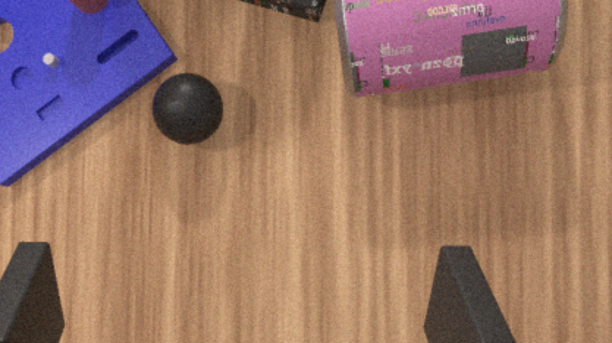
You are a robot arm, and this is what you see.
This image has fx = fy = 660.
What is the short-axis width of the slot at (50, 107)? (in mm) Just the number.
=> 8
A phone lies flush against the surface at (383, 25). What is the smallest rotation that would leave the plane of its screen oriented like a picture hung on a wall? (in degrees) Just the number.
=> 70
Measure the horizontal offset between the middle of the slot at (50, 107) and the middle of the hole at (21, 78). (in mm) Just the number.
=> 29
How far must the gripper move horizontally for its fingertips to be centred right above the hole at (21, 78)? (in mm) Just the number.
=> 236
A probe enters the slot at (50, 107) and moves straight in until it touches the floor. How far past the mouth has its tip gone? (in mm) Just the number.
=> 4
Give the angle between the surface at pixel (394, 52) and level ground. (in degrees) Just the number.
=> 41
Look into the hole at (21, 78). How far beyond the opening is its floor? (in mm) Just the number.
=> 4
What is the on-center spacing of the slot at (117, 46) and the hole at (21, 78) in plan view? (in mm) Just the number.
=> 68
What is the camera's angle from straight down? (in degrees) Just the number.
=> 10
